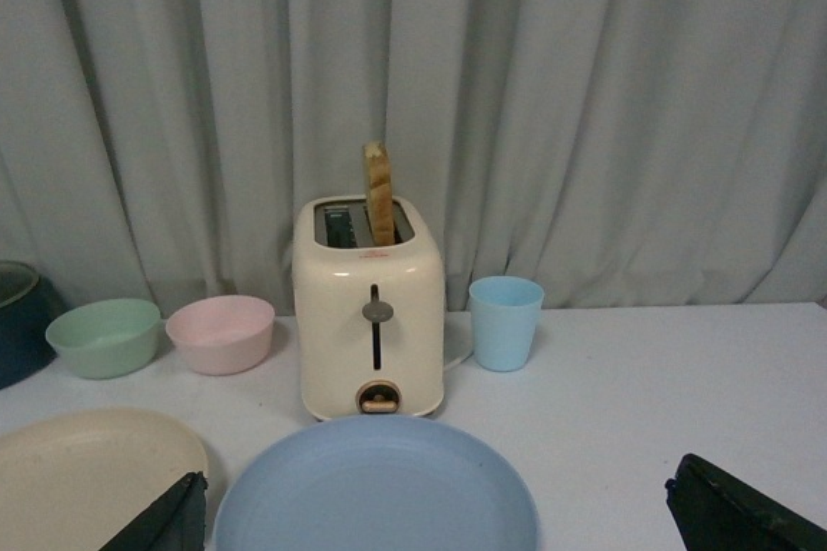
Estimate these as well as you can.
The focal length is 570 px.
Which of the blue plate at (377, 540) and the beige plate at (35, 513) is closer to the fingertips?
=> the blue plate
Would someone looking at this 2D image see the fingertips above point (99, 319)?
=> no
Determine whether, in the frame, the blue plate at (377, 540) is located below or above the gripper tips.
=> below
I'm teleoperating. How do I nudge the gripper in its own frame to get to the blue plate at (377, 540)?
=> left 0.1 inches, down 10.0 inches, forward 8.2 inches
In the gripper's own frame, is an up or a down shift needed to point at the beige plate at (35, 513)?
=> down
